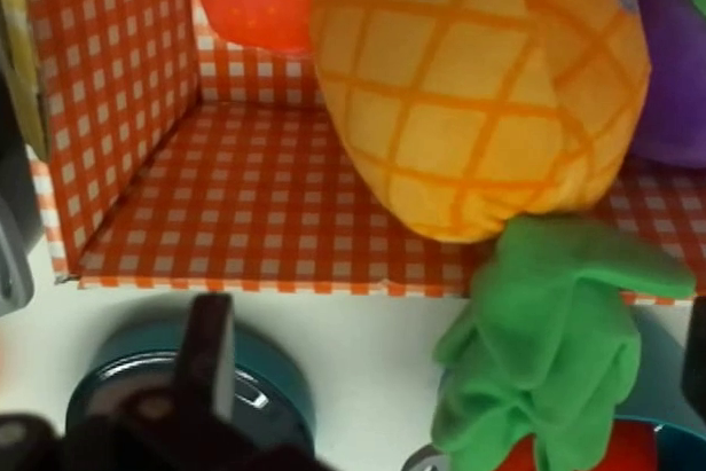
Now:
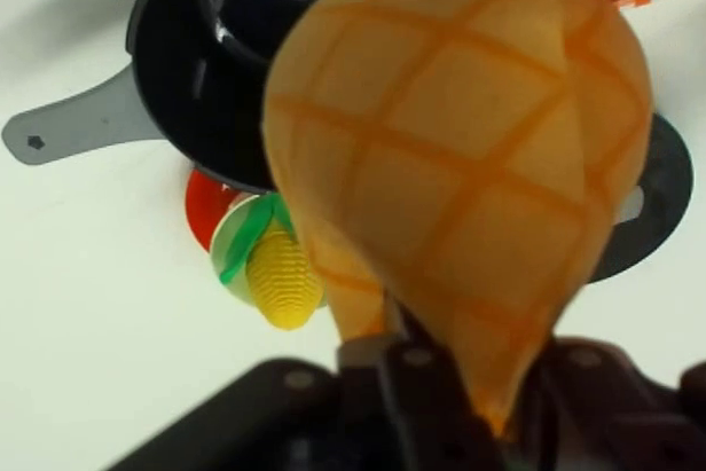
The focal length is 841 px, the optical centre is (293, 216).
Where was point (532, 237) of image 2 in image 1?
moved
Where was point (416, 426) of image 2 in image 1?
on the gripper
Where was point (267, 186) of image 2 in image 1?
out of view
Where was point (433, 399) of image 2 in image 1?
on the gripper
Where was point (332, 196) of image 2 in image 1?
moved
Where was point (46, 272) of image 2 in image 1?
out of view
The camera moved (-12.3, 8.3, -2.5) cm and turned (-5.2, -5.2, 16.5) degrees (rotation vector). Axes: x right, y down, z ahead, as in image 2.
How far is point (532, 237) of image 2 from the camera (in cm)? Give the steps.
Match in image 1: it moved, so can't triangulate
Depth ≈ 13.6 cm
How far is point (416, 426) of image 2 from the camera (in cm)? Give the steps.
Match in image 1: it moves with the camera, so can't triangulate
Depth ≈ 10.3 cm
